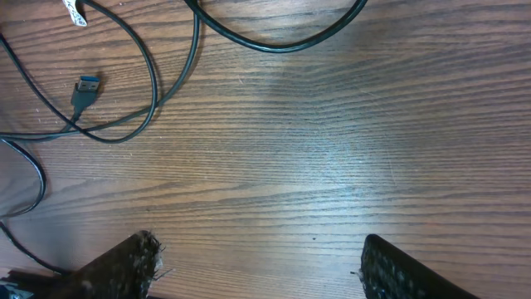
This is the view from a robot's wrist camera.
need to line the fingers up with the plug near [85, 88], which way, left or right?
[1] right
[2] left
2
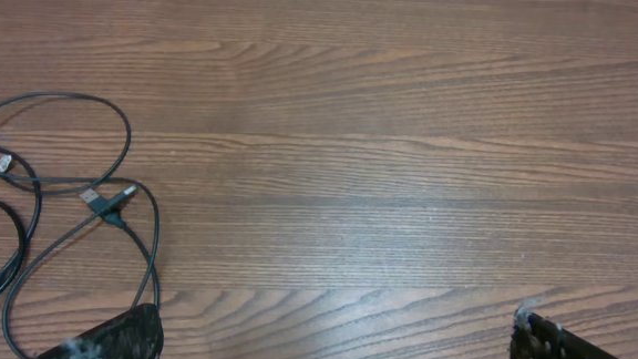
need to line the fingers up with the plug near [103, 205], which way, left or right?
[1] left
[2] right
1
